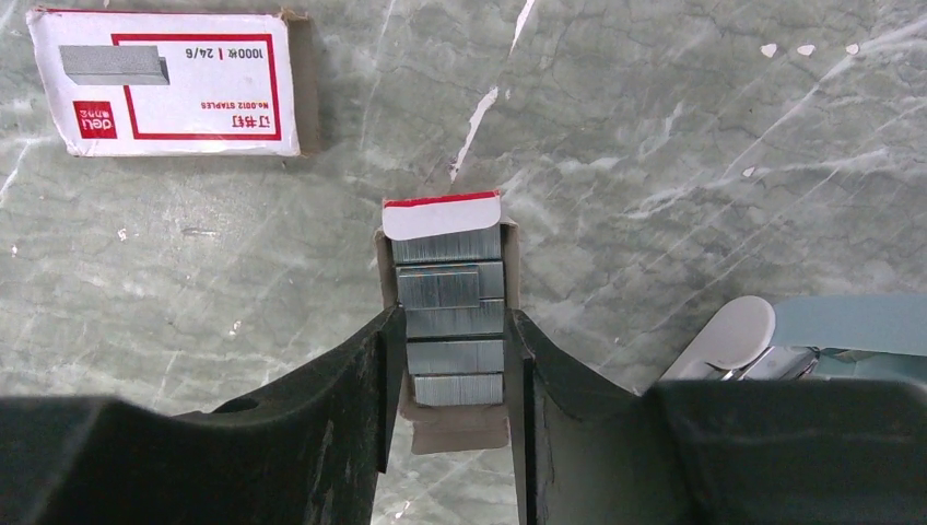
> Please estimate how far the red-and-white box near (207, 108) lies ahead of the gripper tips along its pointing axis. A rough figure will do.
32 mm
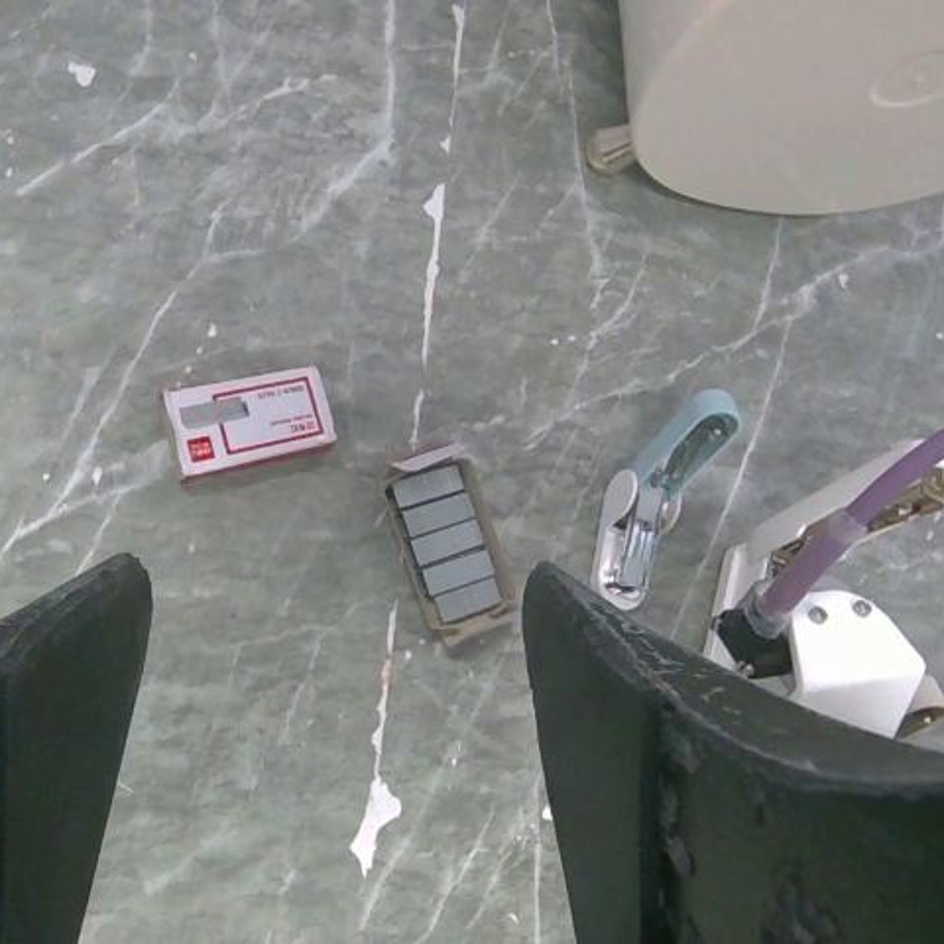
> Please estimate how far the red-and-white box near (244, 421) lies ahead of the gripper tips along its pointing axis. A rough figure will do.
166 mm
